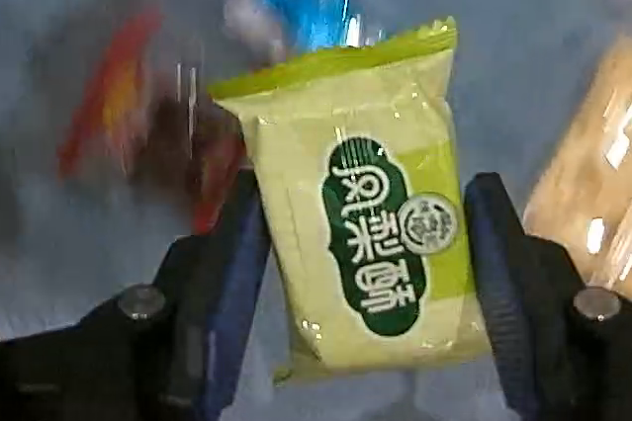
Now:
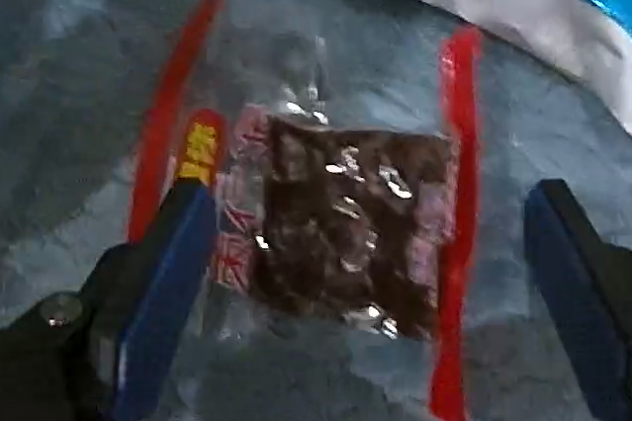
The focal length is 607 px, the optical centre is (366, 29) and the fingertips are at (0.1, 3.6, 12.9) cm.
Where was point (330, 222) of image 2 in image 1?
[175, 135]
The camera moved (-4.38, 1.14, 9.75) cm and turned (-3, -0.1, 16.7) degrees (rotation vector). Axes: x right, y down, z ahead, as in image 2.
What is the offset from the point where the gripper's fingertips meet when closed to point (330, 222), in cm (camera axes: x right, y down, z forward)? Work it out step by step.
Match in image 1: (175, 135)
Lens distortion: too large to triangulate
Depth ~ 10.3 cm
Right of the camera = (x - centre x) * depth / focal length = (330 - 366) * 10.3 / 607 = -0.6 cm
Down from the camera = (y - centre y) * depth / focal length = (222 - 29) * 10.3 / 607 = 3.3 cm
From the fingertips = (right, down, depth) - fingertips = (-0.6, 3.3, 10.3) - (0.1, 3.6, 12.9) = (-0.7, -0.3, -2.6) cm
Would closing now pinch that exact spot? yes
